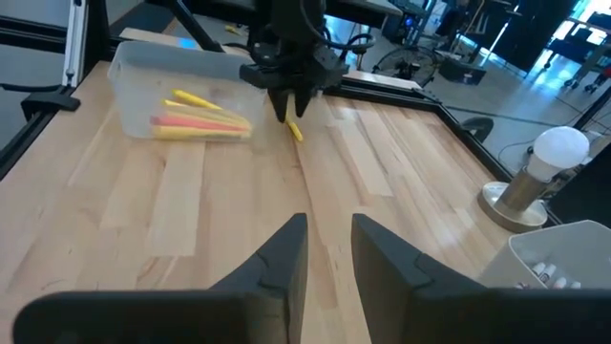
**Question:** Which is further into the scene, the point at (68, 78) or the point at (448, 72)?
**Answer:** I think the point at (448, 72).

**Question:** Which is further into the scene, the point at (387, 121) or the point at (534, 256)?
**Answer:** I think the point at (387, 121).

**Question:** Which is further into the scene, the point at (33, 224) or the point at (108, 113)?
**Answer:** I think the point at (108, 113).

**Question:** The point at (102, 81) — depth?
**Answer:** It's 19.6 inches away.

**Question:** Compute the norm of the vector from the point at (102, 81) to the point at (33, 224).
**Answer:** That's roughly 11.7 inches.

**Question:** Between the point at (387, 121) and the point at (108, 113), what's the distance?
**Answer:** Looks like 19.6 inches.

